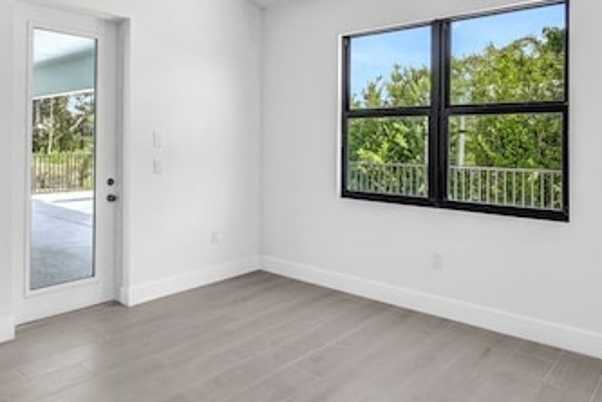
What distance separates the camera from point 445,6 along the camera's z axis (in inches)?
142

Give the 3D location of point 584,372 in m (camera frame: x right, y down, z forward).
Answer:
(1.57, 0.94, 3.04)

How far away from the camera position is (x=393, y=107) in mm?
4057

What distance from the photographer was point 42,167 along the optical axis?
335 centimetres

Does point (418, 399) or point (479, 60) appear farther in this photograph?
point (479, 60)

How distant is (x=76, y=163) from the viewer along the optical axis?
11.8 ft

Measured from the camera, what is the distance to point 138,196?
12.5 ft

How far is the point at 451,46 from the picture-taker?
12.1 ft

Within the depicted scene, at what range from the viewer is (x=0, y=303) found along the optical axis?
9.92 ft

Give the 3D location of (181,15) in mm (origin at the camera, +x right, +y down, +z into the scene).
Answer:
(-1038, -1606, 3985)

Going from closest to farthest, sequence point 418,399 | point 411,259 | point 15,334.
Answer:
point 418,399 < point 15,334 < point 411,259

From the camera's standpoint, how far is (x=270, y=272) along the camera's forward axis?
16.1 feet

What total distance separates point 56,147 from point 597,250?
366cm

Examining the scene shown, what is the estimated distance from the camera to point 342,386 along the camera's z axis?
275 cm

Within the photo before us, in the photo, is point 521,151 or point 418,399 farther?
point 521,151

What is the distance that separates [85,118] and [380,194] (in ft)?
8.03

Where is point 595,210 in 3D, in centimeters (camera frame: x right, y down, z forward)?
(175, 4, 316)

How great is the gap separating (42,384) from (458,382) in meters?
2.22

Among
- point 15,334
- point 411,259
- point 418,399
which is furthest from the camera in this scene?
point 411,259

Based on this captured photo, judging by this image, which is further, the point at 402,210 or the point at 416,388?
the point at 402,210

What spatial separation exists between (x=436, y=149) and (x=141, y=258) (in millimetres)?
2456

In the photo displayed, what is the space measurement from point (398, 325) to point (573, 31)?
7.32 feet

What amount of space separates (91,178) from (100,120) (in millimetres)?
459
